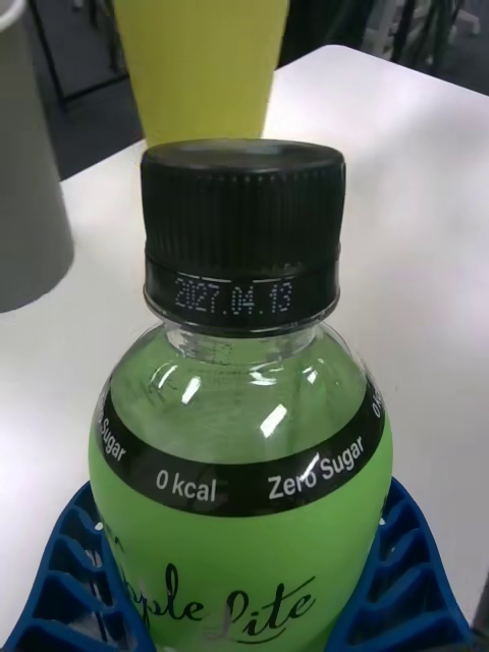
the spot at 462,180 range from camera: 24 in
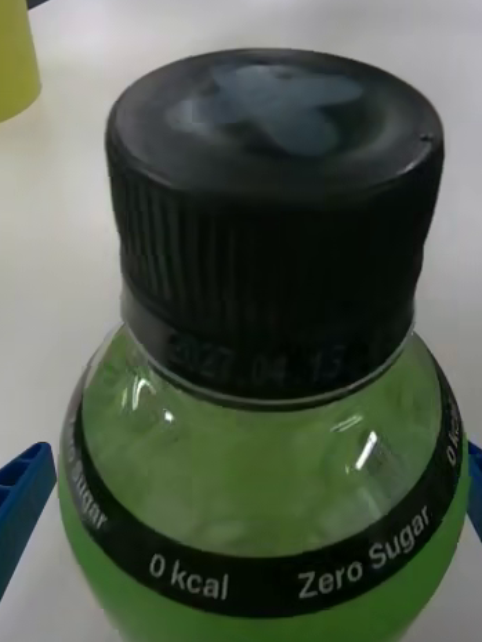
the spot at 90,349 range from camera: 12 in
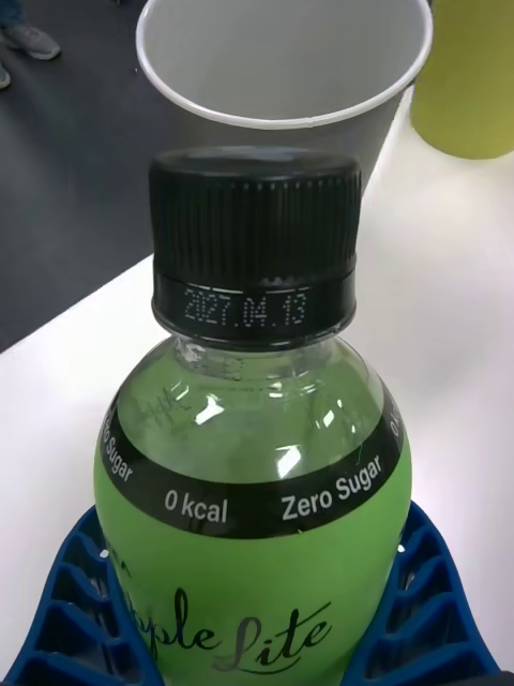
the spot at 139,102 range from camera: 68 in
